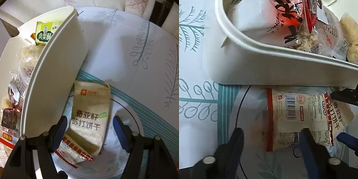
what is distance of the cream plastic bin at column 282, row 65 to the camera
Tell me briefly.
Answer: The camera is 9.7 cm from the cream plastic bin at column 282, row 65.
The spot at pixel column 305, row 4 vs the spot at pixel column 328, row 79: is the first one farther from the camera? Return a boolean.
Answer: false
From the camera, how far is the spot at pixel column 264, row 118? Tell me briefly.
Answer: Around 16.0 cm.
How much depth separates the spot at pixel column 185, row 165 from the spot at pixel column 262, row 108? Tell me briefly.
Answer: Something like 5.7 cm.
Could you estimate how far the spot at pixel column 342, row 71 is from the camera? Tell me briefly.
Answer: I'd say 12.4 cm.
How far is the spot at pixel column 181, row 162 from me, looking through this camera? Tell me briefly.
Answer: Looks like 10.5 cm.
Based on this photo, what's the distance between the cream plastic bin at column 282, row 65 and the spot at pixel column 185, row 165? Tell me briefly.
Answer: My estimate is 11.6 cm.
